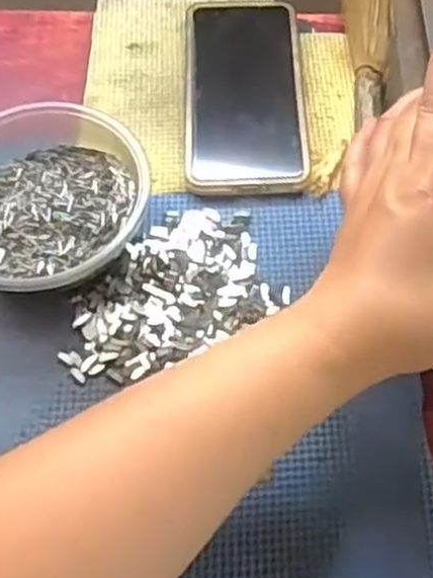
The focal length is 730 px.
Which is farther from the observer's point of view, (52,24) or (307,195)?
(52,24)

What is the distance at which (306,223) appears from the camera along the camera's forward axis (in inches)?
17.29

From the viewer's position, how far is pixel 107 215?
41.0cm

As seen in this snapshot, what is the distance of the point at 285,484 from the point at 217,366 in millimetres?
102

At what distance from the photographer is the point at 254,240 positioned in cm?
43.2

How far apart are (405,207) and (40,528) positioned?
0.587 ft

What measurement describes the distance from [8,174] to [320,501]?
251mm

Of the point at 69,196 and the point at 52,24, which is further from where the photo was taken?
the point at 52,24

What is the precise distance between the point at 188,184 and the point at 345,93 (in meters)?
0.129

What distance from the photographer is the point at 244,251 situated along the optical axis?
0.428 meters

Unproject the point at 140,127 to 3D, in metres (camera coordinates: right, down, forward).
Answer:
(-0.049, -0.106, 0.475)

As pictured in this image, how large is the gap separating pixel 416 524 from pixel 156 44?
346mm

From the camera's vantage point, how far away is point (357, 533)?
36.7 centimetres

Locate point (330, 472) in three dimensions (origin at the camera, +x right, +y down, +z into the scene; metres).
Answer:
(0.057, 0.090, 0.376)

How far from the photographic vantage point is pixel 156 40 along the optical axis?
505 millimetres

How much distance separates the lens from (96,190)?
16.72 inches

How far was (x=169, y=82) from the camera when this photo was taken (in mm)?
488

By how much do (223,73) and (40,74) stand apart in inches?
5.17

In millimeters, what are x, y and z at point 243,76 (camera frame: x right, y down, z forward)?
(17, -139, 467)

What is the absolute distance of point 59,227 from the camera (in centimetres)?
41.2
